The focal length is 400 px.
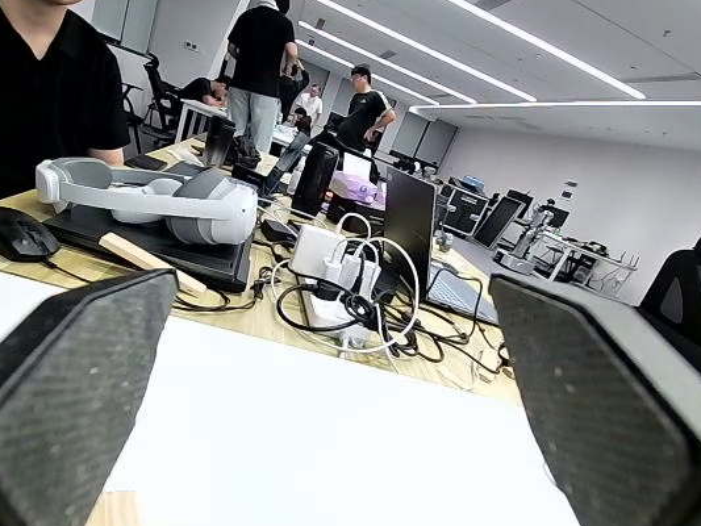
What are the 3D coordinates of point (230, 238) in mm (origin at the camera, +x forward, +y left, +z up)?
(559, 171, 35)

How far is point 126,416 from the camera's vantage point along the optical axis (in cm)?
7.4

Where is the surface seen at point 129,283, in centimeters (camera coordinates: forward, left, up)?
(7.5, 4.3, -0.4)

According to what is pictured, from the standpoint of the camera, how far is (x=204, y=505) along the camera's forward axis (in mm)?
249

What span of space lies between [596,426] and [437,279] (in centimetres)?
95.2

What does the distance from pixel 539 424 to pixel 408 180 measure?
2.806 ft

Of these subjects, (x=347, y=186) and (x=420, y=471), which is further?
(x=347, y=186)

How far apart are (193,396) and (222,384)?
0.031m

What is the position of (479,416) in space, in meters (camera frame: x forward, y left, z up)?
(0.483, -0.155, -0.185)

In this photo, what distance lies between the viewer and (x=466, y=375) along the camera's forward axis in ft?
1.948

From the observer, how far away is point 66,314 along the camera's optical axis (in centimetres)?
6.0

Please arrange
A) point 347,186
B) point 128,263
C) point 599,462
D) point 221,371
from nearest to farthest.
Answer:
1. point 599,462
2. point 221,371
3. point 128,263
4. point 347,186

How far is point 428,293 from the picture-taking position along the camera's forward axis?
839 millimetres

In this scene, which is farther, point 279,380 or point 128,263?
point 128,263

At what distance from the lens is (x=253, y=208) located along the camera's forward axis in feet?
1.896

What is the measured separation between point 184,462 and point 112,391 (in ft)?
0.801

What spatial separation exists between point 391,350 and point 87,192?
437mm

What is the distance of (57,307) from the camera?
0.062 meters

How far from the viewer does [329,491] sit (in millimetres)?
297

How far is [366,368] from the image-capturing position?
0.479 metres

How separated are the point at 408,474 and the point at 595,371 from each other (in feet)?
1.081

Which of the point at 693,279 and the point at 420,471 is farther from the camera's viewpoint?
the point at 693,279

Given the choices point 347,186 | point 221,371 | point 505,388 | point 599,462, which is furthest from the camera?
point 347,186
